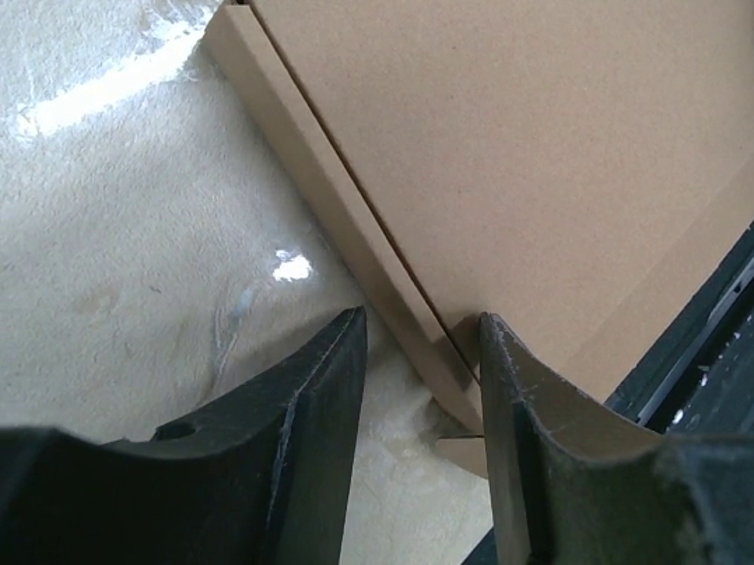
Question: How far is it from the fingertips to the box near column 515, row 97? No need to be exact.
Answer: 0.07 metres.

